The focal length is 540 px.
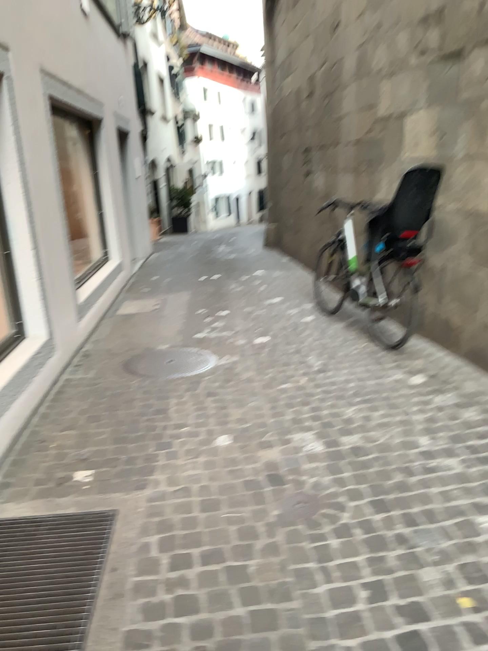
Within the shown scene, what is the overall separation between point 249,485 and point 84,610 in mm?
902

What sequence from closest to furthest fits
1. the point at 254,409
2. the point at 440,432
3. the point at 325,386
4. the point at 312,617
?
the point at 312,617 → the point at 440,432 → the point at 254,409 → the point at 325,386

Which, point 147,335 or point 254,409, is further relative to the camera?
point 147,335

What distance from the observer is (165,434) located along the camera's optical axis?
3.07 m

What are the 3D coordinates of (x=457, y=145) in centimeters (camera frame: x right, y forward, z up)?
(143, 364, 120)

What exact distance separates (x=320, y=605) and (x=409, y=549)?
433 millimetres

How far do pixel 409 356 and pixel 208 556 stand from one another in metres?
2.30

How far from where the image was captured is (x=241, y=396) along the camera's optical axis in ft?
11.5

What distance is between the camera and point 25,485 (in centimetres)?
264

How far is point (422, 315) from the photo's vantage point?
13.2 ft

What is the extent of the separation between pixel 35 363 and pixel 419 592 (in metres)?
2.63

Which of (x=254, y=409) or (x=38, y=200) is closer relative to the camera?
(x=254, y=409)

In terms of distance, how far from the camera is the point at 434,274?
3.91 m

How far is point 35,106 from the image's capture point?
3.77 meters

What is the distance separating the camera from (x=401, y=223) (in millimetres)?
3795

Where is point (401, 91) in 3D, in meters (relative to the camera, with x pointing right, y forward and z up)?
(1.28, 4.43, 1.89)

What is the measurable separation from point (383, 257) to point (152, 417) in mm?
2055

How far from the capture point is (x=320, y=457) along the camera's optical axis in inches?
107

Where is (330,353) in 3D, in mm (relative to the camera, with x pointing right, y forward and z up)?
(648, 4109, -227)

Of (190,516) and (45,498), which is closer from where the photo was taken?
(190,516)

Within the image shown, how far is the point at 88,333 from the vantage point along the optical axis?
4773 mm

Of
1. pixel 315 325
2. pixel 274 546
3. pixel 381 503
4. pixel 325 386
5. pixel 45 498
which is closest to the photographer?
pixel 274 546

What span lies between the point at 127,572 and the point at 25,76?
10.4 feet
